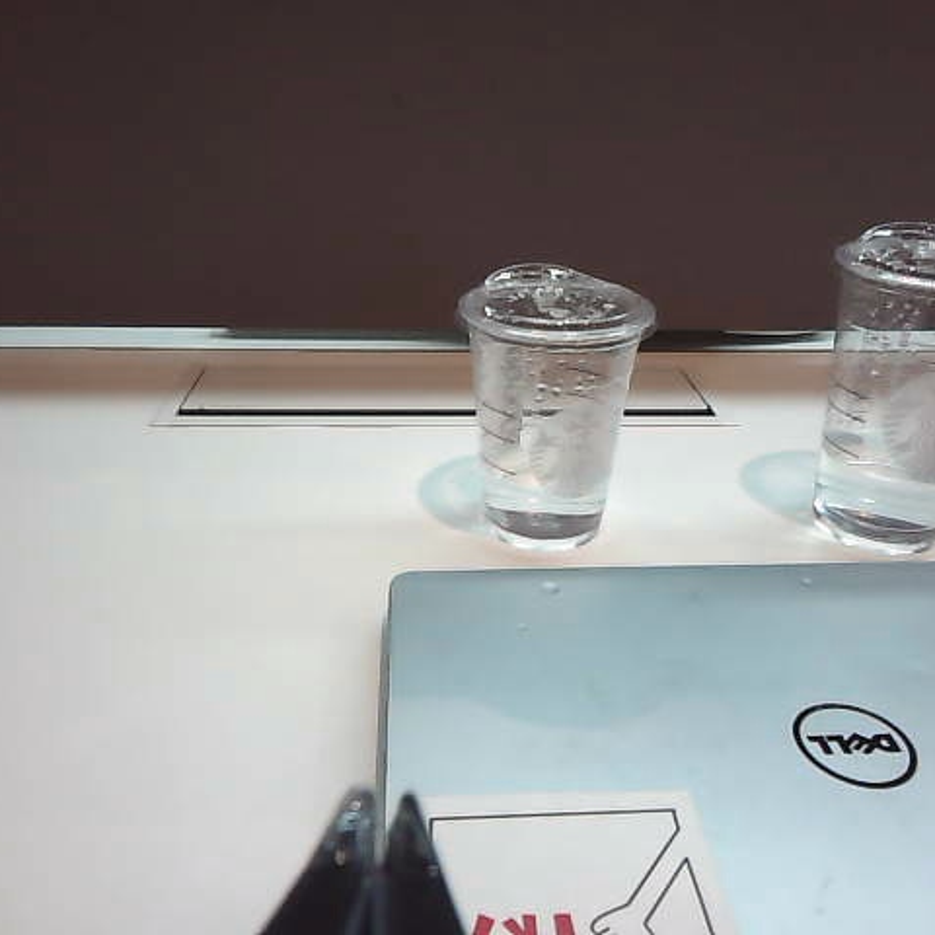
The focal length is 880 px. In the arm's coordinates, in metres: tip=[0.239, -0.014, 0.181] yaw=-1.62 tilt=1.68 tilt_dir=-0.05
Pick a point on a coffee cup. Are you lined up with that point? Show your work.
Coffee cup: pixel (552, 417)
Spot straight below the gripper: below the picture
Gap right in the picture ≈ 0.046 m
Gap up in the picture ≈ 0.327 m
Picture right, in the arm's axes = (cos(yaw), sin(yaw)) = (cos(-1.62), sin(-1.62)) = (-0.049, -0.999)
Picture up, in the arm's axes = (-sin(yaw), cos(yaw)) = (0.999, -0.049)
Move = gap right × picture right + gap up × picture up = 0.046 × (-0.049, -0.999) + 0.327 × (0.999, -0.049) = (0.324, -0.062) m
Target = tip + move = (0.239, -0.014) + (0.324, -0.062) = (0.563, -0.076) m
Length of the move = √(0.324² + (-0.062)²) = 0.330 m
Lined up (within 0.02 m)? 0.330 ≥ 0.02, so no
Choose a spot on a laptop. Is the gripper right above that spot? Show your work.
Laptop: pixel (710, 680)
Spot straight below the gripper: below the picture
Gap right in the picture ≈ 0.100 m
Gap up in the picture ≈ 0.211 m
Picture right, in the arm's axes = (cos(yaw), sin(yaw)) = (cos(-1.62), sin(-1.62)) = (-0.049, -0.999)
Picture up, in the arm's axes = (-sin(yaw), cos(yaw)) = (0.999, -0.049)
Move = gap right × picture right + gap up × picture up = 0.100 × (-0.049, -0.999) + 0.211 × (0.999, -0.049) = (0.206, -0.110) m
Target = tip + move = (0.239, -0.014) + (0.206, -0.110) = (0.445, -0.124) m
Length of the move = √(0.206² + (-0.110)²) = 0.234 m
Lined up (within 0.02 m)? 0.234 ≥ 0.02, so no
